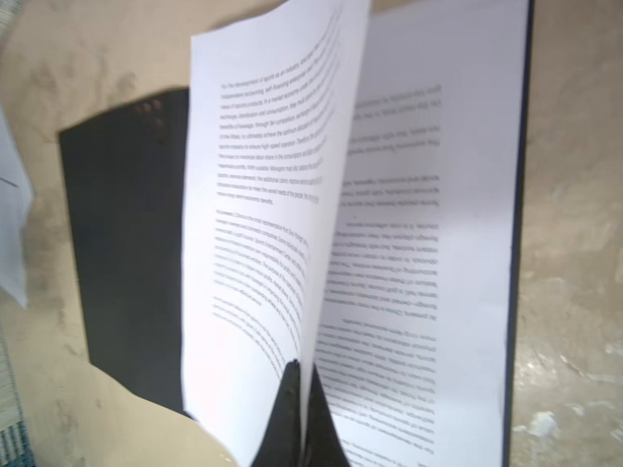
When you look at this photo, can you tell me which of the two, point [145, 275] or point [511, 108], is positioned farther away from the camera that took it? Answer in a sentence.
Measured from the camera, the farther of point [145, 275] and point [511, 108] is point [145, 275].

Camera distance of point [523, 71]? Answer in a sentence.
Point [523, 71] lies at roughly 133 mm from the camera.

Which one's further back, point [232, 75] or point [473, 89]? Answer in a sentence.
Depth comparison of point [232, 75] and point [473, 89]: the farther is point [232, 75].

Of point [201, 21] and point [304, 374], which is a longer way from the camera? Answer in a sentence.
Comparing point [201, 21] with point [304, 374], the object at greater depth is point [201, 21].

